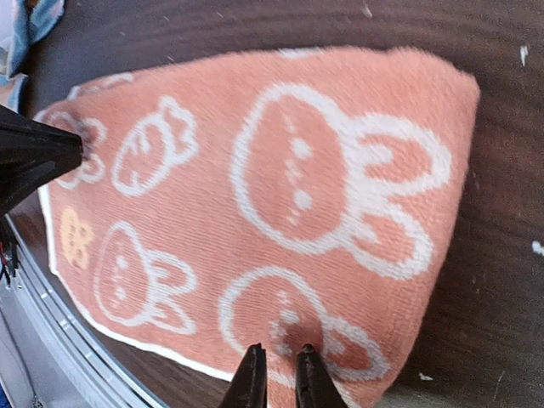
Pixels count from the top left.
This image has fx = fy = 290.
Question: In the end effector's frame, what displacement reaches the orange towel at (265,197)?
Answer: 0.5 centimeters to the left / 4.9 centimeters up / 2.8 centimeters forward

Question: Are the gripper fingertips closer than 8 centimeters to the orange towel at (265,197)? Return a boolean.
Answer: true

